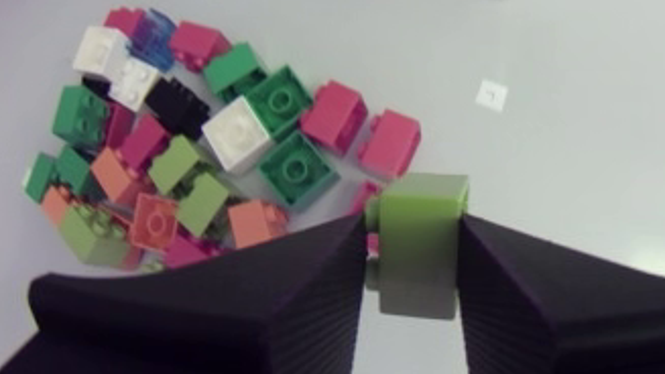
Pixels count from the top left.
Q: Out of the spot at pixel column 45, row 147 and the spot at pixel column 350, row 114, which is closer in?
A: spot at pixel column 350, row 114
Q: In three-dimensional space, how far apart are the spot at pixel column 470, row 11 and the spot at pixel column 45, row 147 in mm?
A: 332
Q: Determine whether the spot at pixel column 245, row 366 or the spot at pixel column 204, row 147 is closer to the camera.
A: spot at pixel column 245, row 366
